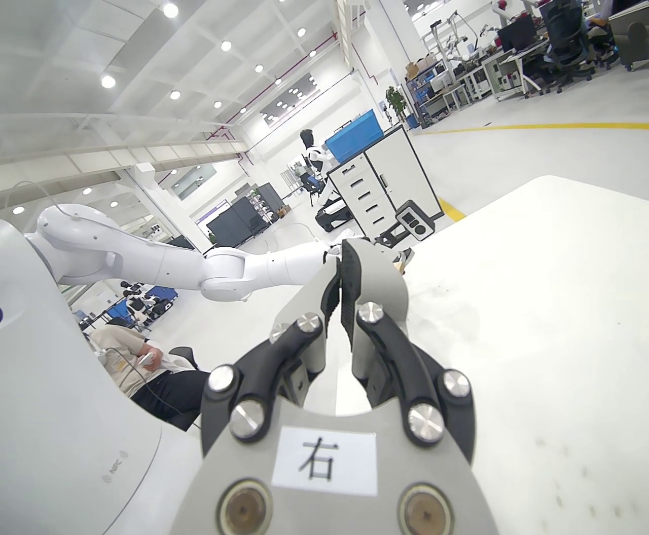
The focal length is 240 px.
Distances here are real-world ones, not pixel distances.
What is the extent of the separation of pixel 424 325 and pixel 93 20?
4361mm

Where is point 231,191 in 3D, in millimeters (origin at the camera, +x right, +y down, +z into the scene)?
(-2468, -1662, 6159)

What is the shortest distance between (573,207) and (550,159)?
2.171m

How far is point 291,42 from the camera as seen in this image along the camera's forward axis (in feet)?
16.745

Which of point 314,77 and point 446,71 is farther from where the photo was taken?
point 314,77

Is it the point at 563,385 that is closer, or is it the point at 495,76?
the point at 563,385

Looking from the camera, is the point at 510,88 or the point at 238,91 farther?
the point at 238,91

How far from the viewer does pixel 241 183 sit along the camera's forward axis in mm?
6146

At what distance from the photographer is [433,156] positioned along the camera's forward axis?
13.281ft

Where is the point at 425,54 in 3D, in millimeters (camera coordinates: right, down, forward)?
(2250, -4634, 5314)

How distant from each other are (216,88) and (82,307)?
524.6cm

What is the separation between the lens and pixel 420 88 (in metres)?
5.389

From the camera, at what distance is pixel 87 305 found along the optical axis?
4.337 meters

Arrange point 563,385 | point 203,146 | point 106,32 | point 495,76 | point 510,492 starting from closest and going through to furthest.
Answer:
point 510,492 < point 563,385 < point 106,32 < point 495,76 < point 203,146

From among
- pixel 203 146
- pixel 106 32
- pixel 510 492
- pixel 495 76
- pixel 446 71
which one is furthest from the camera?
pixel 203 146

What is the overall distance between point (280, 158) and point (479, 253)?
673.4 cm

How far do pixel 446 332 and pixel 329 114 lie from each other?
6910mm

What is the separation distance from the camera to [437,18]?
5.132 m

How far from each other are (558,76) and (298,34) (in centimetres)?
492.9

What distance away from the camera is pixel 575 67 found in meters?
2.979

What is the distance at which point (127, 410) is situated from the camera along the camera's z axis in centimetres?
32.0

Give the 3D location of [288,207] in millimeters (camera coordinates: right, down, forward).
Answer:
(-912, -1117, 5666)

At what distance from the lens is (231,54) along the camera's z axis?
430.3cm
